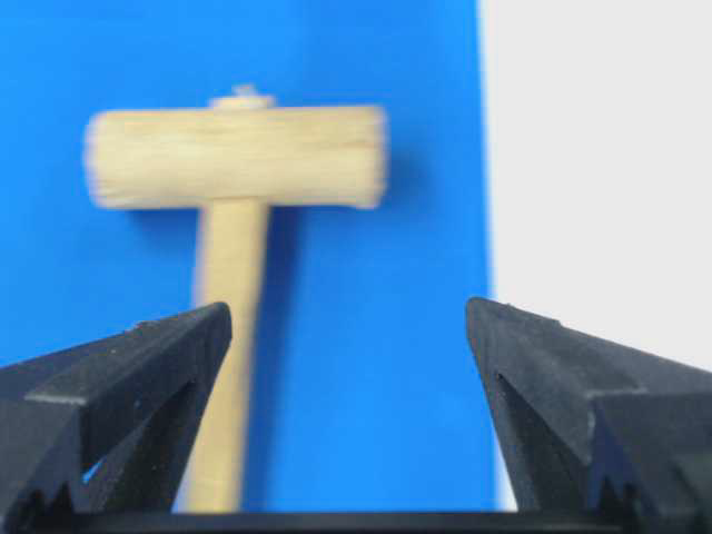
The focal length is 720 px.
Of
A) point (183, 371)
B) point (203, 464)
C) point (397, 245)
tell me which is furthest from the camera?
point (397, 245)

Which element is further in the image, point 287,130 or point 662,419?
point 287,130

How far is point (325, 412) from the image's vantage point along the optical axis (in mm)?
279

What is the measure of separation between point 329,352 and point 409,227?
6.4cm

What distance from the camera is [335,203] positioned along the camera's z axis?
11.69 inches

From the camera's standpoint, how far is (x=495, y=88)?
0.335m

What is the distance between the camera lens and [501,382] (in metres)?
0.137

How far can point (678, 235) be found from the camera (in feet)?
0.985

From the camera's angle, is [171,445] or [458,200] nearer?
[171,445]

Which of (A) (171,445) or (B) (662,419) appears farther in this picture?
(A) (171,445)

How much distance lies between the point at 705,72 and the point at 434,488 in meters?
0.224

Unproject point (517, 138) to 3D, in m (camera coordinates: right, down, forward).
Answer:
(0.075, -0.062, 0.324)

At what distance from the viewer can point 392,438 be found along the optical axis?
0.274 metres

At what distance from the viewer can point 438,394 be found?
11.01 inches

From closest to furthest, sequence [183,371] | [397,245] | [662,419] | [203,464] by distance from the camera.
1. [662,419]
2. [183,371]
3. [203,464]
4. [397,245]

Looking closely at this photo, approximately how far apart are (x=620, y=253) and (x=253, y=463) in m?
0.171

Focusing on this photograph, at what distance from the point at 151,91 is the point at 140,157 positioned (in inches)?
3.00

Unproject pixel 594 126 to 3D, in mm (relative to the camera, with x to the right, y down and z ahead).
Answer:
(109, -68, 324)

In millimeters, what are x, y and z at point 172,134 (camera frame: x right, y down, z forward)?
(-71, -57, 286)

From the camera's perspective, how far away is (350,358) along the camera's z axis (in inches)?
11.31

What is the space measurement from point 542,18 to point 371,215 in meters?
0.135

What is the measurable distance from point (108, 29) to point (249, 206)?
0.145 meters

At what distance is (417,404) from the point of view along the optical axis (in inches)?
10.96
